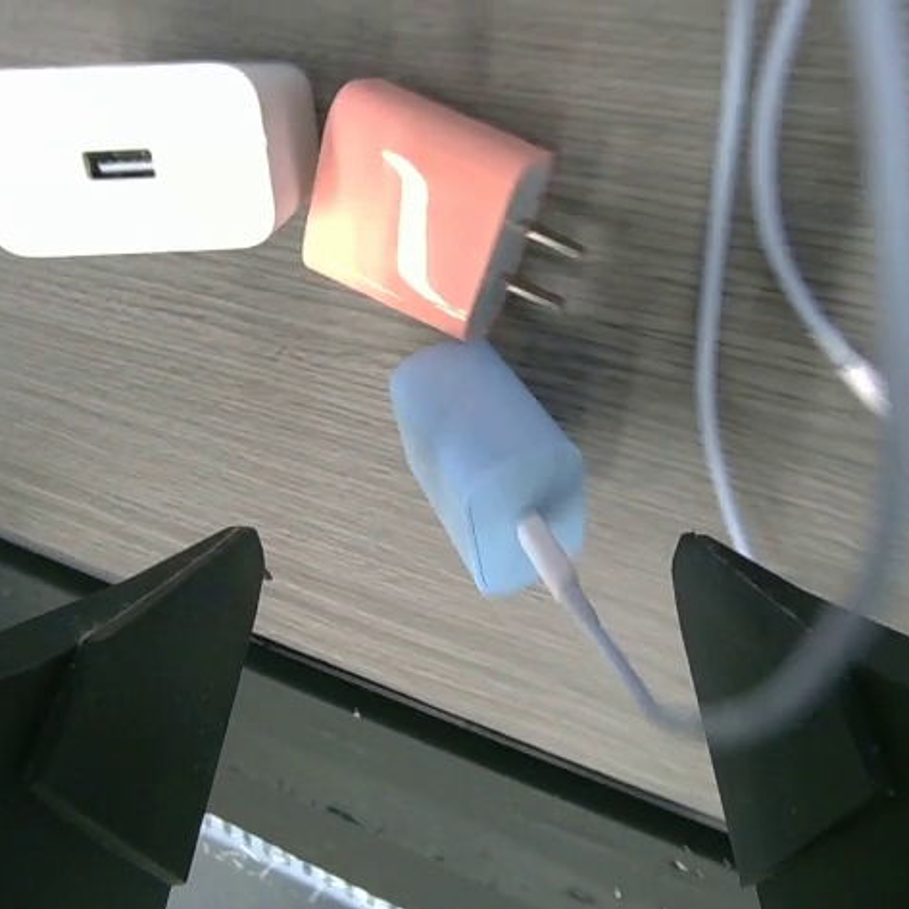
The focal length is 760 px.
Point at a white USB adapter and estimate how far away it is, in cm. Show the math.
Pixel: (131, 158)
Endpoints: (129, 64), (137, 252)
Span in the image = sqrt((137 - 129)^2 + (252 - 64)^2) = 188 px
Physical span ≈ 3.2 cm
Depth = focal length * physical span / span in the image = 760 * 3.2 / 188 = 12.9 cm
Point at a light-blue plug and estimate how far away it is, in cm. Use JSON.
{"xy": [492, 467], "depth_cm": 15.2}
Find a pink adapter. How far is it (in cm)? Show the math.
Pixel: (427, 202)
Endpoints: (399, 309), (480, 122)
Span in the image = sqrt((480 - 399)^2 + (309 - 122)^2) = 204 px
Physical span ≈ 4.1 cm
Depth = focal length * physical span / span in the image = 760 * 4.1 / 204 = 15.3 cm
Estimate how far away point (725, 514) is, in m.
0.184
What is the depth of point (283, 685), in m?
0.286
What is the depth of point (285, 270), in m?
0.203
